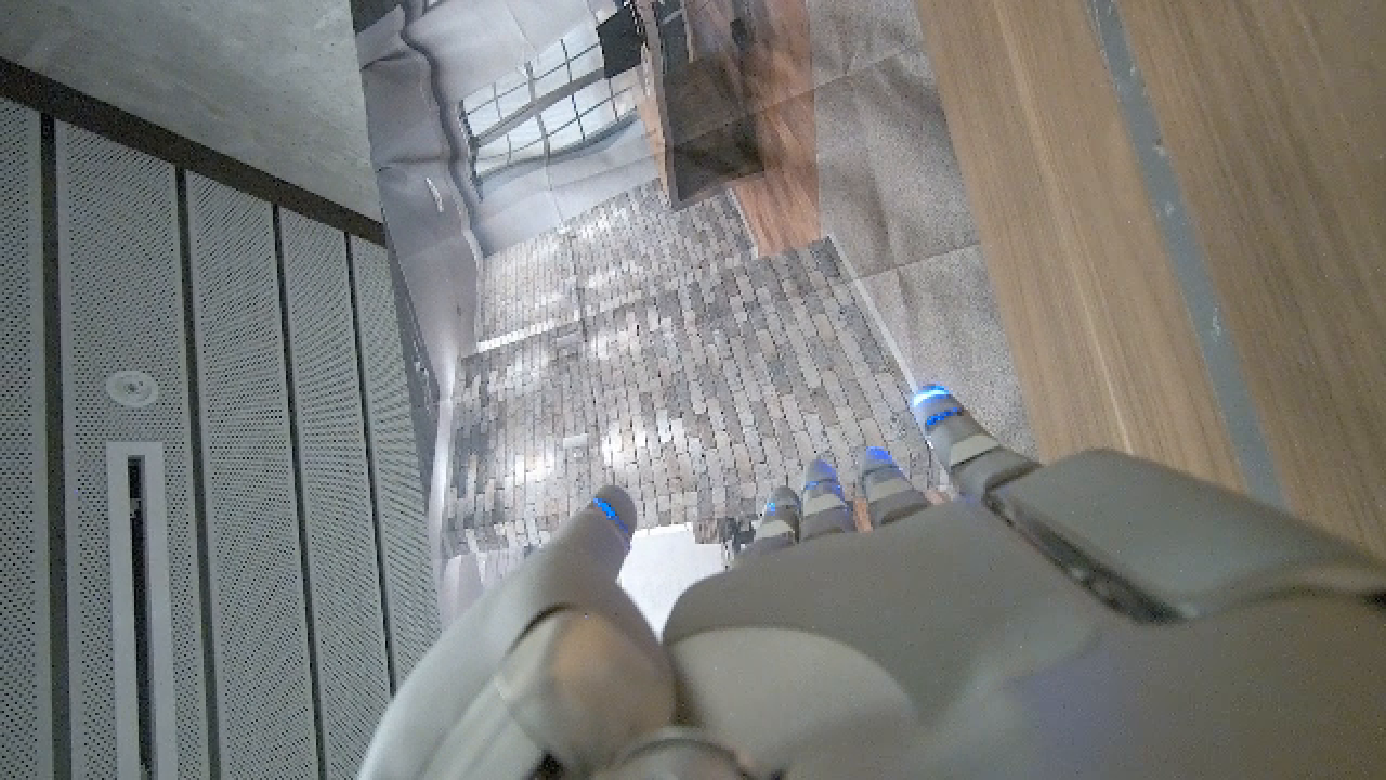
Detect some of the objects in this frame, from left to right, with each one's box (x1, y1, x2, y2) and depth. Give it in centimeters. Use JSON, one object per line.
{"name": "perforated grey metal panel", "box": [188, 176, 318, 778], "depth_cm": 108.8}
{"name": "perforated grey metal panel", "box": [282, 210, 390, 778], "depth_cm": 122.7}
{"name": "perforated grey metal panel", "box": [351, 238, 440, 682], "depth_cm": 144.6}
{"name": "brown wooden panel", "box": [918, 0, 1243, 490], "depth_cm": 29.0}

